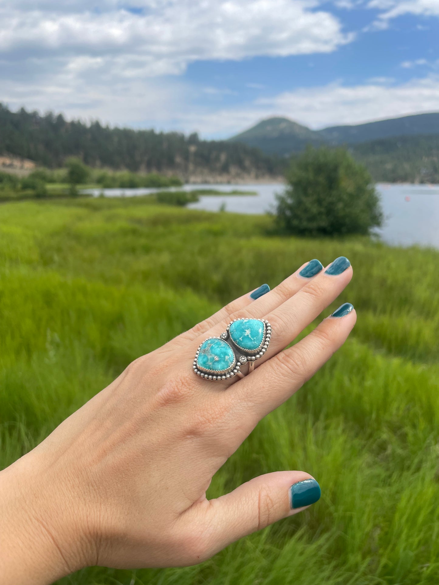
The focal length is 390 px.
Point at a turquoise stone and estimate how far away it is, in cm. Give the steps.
Location: (215, 356)
Endpoints: (197, 358), (234, 355)
Span in pixels = √((234 - 197)² + (358 - 355)²) = 37 px
Actual span ≈ 1.7 cm
Depth = focal length · actual span / span in pixels = 390 · 1.7 / 37 = 17.9 cm
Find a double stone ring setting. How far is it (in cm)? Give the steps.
Location: (233, 349)
Endpoints: (195, 373), (270, 325)
Span in pixels = √((270 - 195)² + (373 - 325)²) = 89 px
Actual span ≈ 4.1 cm
Depth = focal length · actual span / span in pixels = 390 · 4.1 / 89 = 18.0 cm
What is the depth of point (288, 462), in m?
0.227
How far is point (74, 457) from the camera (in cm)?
16.1
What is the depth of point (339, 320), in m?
0.204
